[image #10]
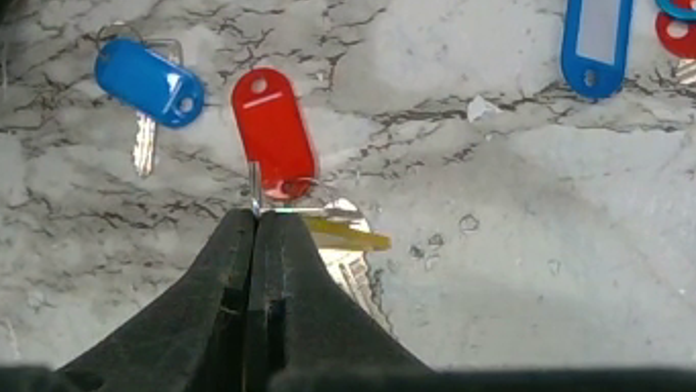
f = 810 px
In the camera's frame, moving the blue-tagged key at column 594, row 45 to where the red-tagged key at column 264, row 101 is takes 10.3 centimetres left, 1.6 centimetres down and 3.8 centimetres forward.
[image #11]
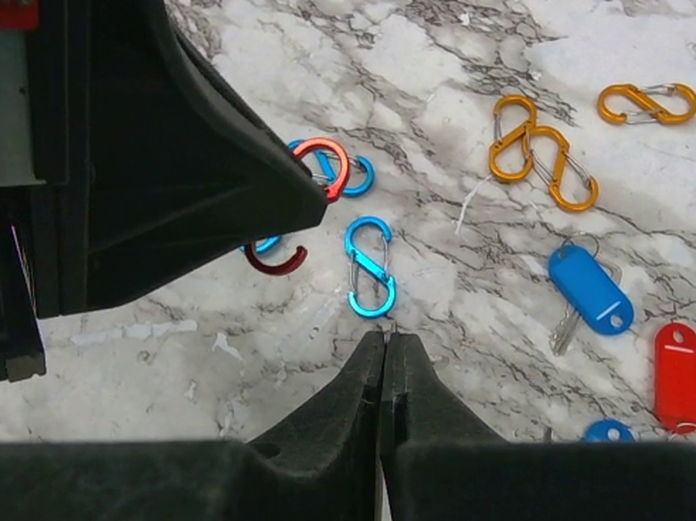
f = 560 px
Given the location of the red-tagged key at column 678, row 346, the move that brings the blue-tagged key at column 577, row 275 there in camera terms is 4.2 centimetres right, 3.2 centimetres down and 1.2 centimetres back.
